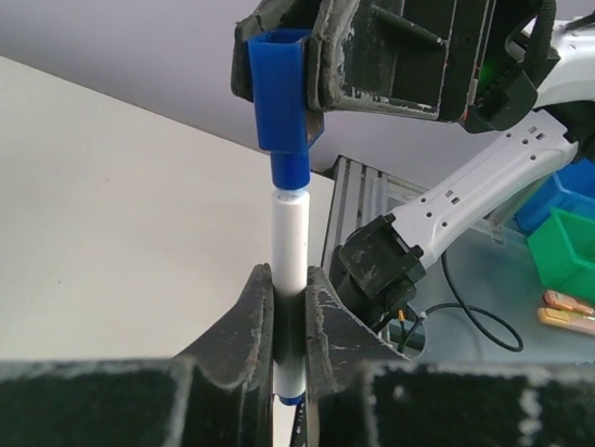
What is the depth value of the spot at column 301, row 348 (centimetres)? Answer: 8 centimetres
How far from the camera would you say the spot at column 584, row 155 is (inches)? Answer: 18 inches
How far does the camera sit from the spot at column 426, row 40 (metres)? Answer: 0.14 metres
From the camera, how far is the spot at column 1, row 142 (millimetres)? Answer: 601 millimetres
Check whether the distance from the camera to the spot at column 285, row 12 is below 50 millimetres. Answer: nope
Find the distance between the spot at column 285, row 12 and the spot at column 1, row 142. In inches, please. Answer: 25 inches
